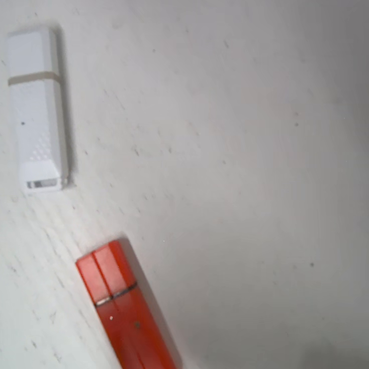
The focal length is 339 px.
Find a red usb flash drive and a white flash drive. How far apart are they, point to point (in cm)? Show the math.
Red usb flash drive: at (128, 322), depth ≈ 11.7 cm
White flash drive: at (39, 109), depth ≈ 11.8 cm
Gap in the image plane ≈ 7.6 cm
Depth gap = 11.8 − 11.7 = 0.1 cm
Distance = √(gap in the image plane² + depth gap²) = √(7.6² + 0.1²) = 7.6 cm
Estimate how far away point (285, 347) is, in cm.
11.3
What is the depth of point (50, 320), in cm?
12.8
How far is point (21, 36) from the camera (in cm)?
12.0
